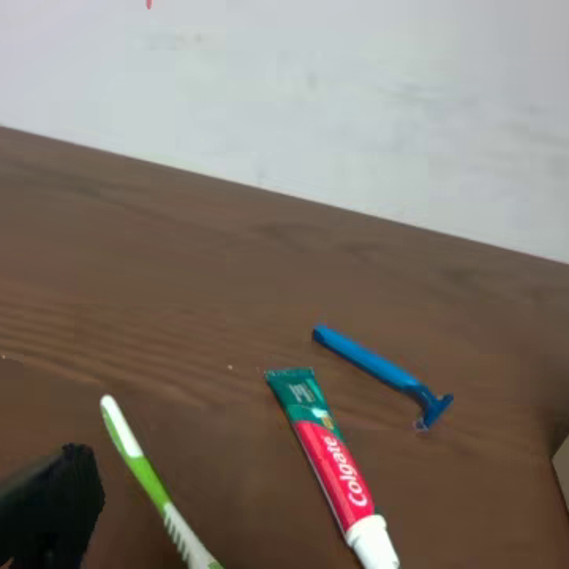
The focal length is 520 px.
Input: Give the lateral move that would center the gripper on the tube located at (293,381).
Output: 25mm to the left, roughly.
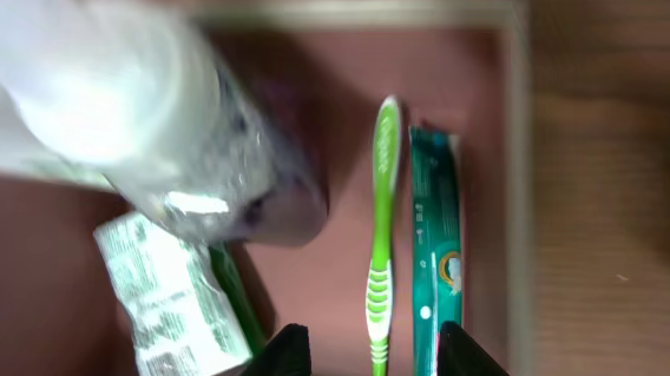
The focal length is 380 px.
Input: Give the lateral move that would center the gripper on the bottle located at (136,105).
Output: 48mm to the left, roughly.
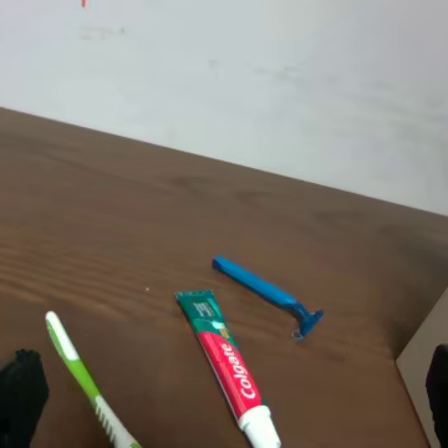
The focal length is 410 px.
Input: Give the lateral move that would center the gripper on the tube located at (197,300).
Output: 24mm to the left, roughly.
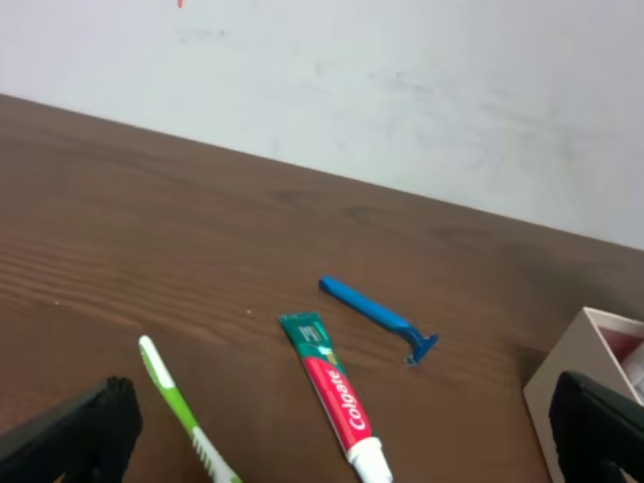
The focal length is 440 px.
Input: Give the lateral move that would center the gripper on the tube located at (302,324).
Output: 24mm to the left, roughly.
